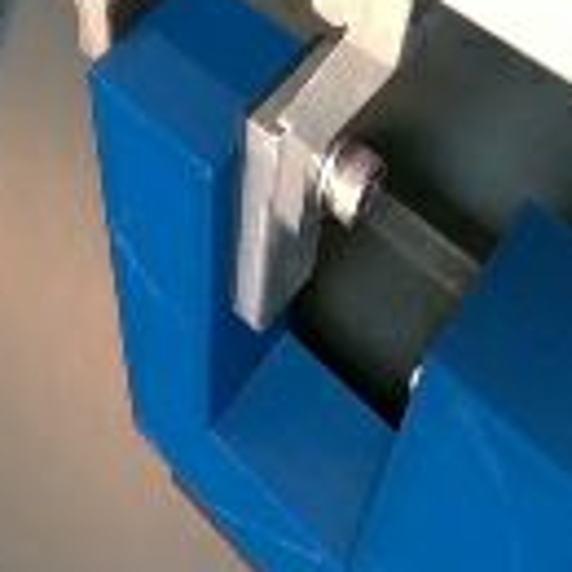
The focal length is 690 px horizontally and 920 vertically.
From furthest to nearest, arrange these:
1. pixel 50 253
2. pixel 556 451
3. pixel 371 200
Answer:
pixel 50 253 → pixel 371 200 → pixel 556 451

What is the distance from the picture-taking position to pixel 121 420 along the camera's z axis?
24.9cm

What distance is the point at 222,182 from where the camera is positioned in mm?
120

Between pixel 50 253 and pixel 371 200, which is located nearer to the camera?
pixel 371 200

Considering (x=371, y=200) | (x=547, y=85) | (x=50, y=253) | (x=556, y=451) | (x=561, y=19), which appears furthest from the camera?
(x=50, y=253)

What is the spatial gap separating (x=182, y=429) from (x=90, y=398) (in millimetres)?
93

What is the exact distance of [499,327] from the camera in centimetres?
10.6

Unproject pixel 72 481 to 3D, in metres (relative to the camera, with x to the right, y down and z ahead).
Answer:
(-0.085, 0.058, 0.261)

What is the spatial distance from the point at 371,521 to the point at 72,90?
0.172 metres

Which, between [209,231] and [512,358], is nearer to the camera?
[512,358]

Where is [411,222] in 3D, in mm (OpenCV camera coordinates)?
(26, -10, 155)

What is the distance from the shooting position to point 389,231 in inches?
6.18

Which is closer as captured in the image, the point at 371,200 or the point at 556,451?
the point at 556,451

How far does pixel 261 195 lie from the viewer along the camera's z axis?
0.121 metres

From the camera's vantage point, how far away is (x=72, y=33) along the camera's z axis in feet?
0.809

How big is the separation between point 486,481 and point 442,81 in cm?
11.1

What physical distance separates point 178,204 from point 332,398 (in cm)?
6.5

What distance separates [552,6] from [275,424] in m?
0.112

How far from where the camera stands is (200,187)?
0.119 metres

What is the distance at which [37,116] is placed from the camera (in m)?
0.256

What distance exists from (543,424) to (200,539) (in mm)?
163

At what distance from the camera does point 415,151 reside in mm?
202

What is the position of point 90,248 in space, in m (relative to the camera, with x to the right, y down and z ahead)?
(-0.073, -0.011, 0.250)
